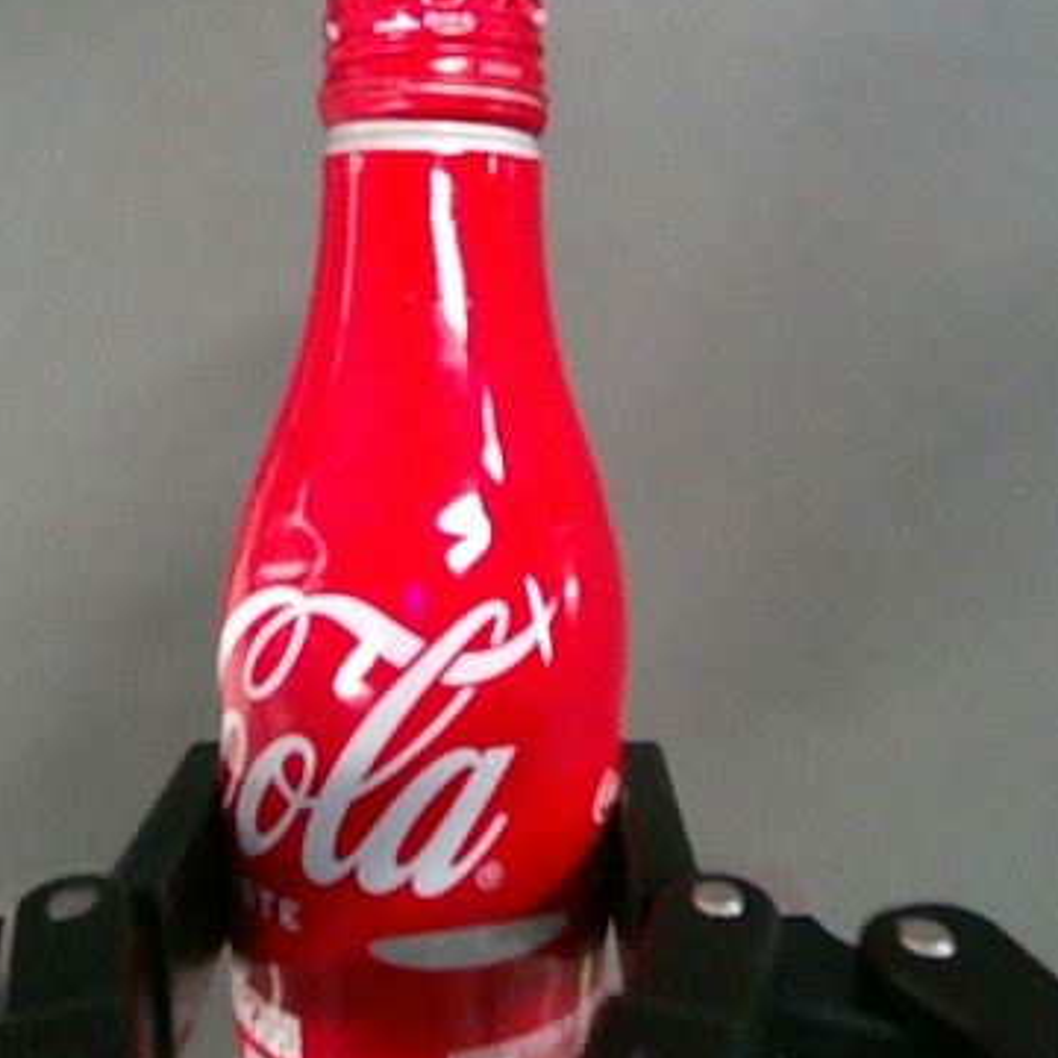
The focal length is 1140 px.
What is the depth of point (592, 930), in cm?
13.3
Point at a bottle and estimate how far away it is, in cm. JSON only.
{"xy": [424, 592], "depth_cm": 12.0}
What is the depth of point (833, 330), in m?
0.323
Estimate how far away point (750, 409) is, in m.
0.324
